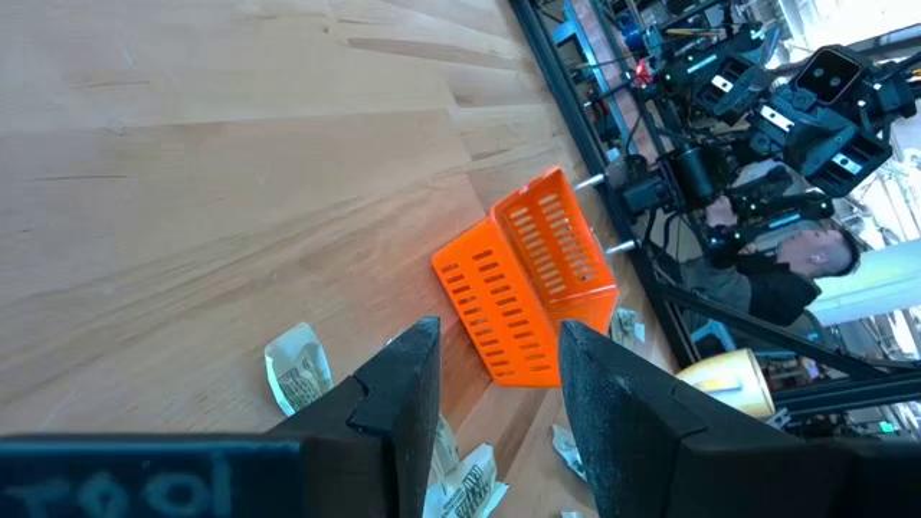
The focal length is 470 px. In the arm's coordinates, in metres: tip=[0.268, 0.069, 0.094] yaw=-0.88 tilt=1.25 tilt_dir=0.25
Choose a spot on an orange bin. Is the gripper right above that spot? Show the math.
Orange bin: pixel (523, 297)
Spot straight below the gripper: (253, 435)
Offset right in the image ≈ 0.093 m
Offset up in the image ≈ 0.086 m
Image right, in the arm's axes = (cos(yaw), sin(yaw)) = (cos(-0.88), sin(-0.88)) = (0.637, -0.771)
Image up, in the arm's axes = (-sin(yaw), cos(yaw)) = (0.771, 0.637)
Move = offset right × image right + offset up × image up = 0.093 × (0.637, -0.771) + 0.086 × (0.771, 0.637) = (0.126, -0.017) m
Goal = tip + move = (0.268, 0.069) + (0.126, -0.017) = (0.394, 0.052) m
Length of the move = √(0.126² + (-0.017)²) = 0.127 m
Lined up (within 0.02 m)? 0.127 ≥ 0.02, so no
